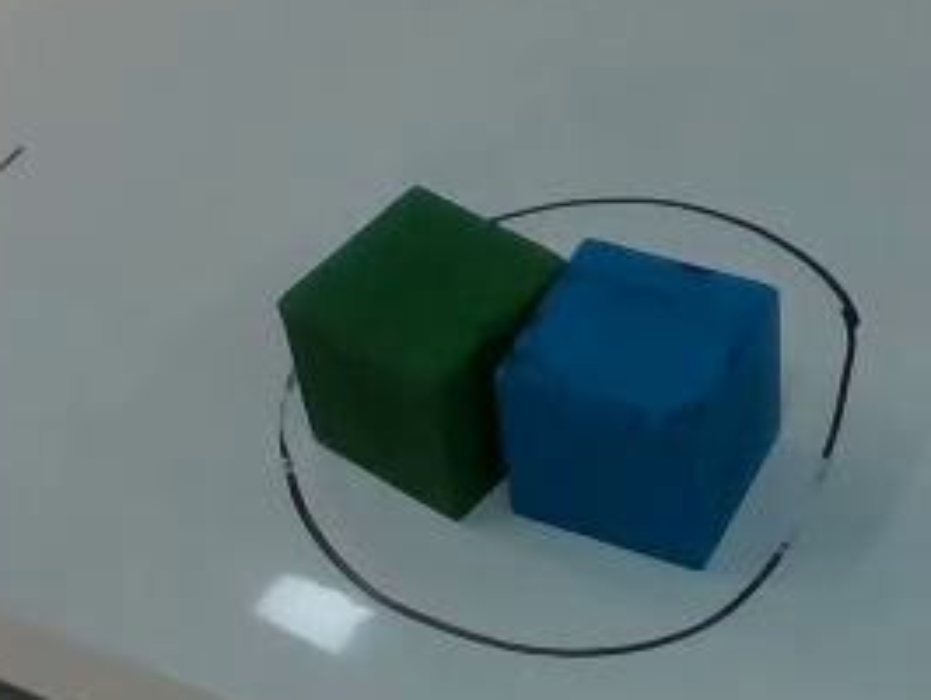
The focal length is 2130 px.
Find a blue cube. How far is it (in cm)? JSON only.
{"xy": [635, 383], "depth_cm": 47.5}
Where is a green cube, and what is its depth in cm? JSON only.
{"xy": [404, 320], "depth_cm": 49.8}
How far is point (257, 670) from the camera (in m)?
0.50
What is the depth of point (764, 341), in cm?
49.6
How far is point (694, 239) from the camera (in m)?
0.58
